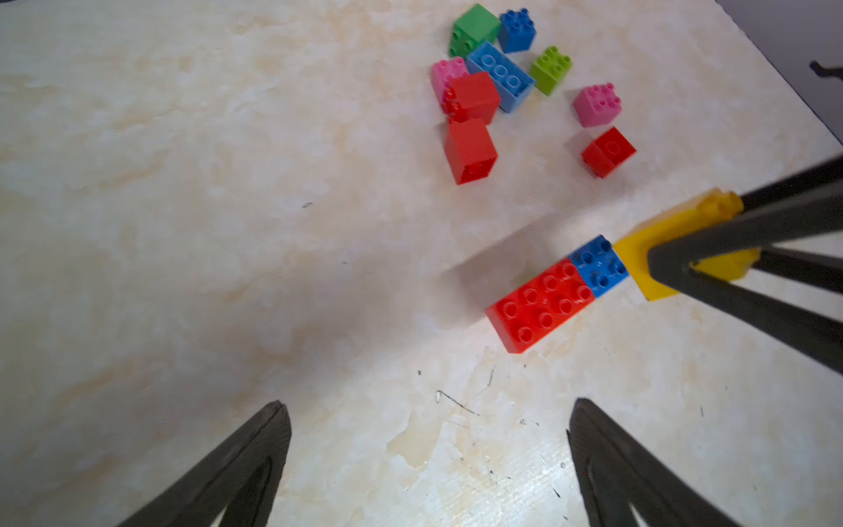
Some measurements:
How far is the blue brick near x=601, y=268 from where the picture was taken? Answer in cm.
about 19.9 cm

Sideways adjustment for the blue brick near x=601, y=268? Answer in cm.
11.9 cm right

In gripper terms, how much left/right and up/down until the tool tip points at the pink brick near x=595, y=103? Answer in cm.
16.8 cm right, then 7.9 cm up

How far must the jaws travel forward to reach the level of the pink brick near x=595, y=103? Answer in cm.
about 25.9 cm

